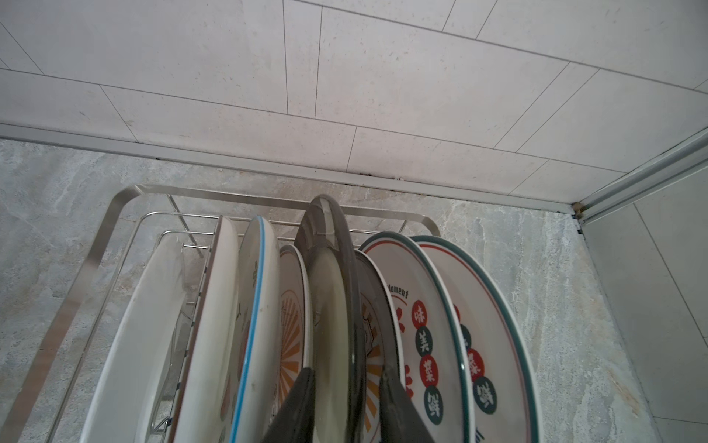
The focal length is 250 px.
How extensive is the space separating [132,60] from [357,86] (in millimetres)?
264

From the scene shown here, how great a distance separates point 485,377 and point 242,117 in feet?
1.269

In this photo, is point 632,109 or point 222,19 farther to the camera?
point 632,109

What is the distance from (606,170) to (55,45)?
0.768 meters

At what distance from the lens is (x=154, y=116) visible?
0.354m

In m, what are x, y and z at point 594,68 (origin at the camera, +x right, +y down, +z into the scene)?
(0.281, -0.177, 0.276)

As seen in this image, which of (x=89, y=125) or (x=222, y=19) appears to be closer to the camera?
(x=222, y=19)

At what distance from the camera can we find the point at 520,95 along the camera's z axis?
30.7 cm

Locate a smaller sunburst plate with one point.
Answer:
(293, 306)

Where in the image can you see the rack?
(114,214)

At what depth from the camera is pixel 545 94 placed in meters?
0.304

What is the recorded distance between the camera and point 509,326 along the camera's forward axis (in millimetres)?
127

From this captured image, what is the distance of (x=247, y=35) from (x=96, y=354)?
35.6 cm

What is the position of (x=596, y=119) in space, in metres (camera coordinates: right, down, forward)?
(0.338, -0.148, 0.329)

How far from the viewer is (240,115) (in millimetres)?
349

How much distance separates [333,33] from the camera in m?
0.259

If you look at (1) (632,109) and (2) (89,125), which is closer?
(1) (632,109)

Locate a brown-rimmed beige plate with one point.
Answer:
[329, 292]

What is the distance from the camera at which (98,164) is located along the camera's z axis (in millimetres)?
349

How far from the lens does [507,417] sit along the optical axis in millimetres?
128
